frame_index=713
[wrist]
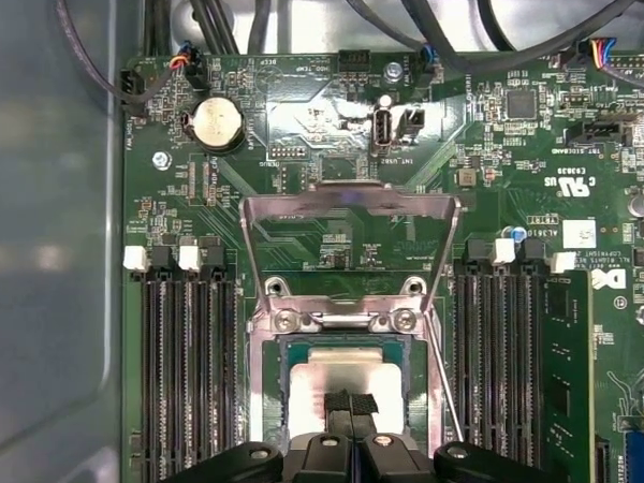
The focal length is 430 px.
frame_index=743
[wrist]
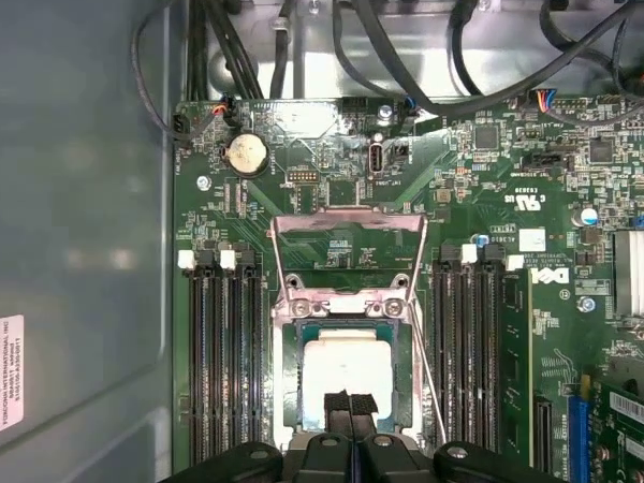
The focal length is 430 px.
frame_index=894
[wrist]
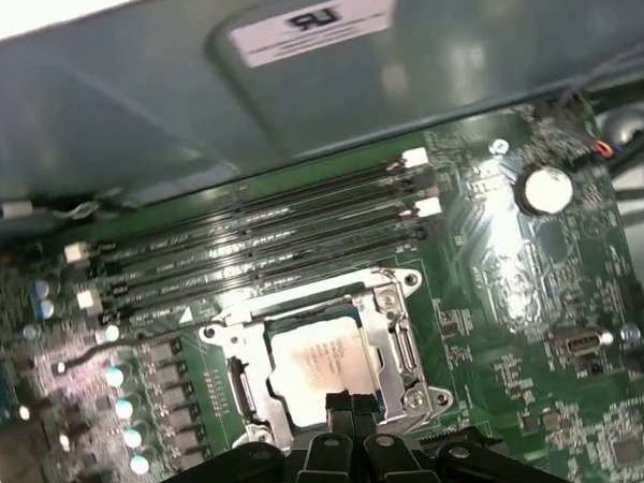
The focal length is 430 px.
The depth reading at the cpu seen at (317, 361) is 18.6 centimetres.
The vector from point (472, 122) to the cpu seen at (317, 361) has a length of 12.6 centimetres.
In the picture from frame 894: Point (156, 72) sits 8.3 centimetres from the camera.
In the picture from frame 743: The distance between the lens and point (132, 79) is 18.6 centimetres.
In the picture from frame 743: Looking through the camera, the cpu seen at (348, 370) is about 20.7 centimetres away.
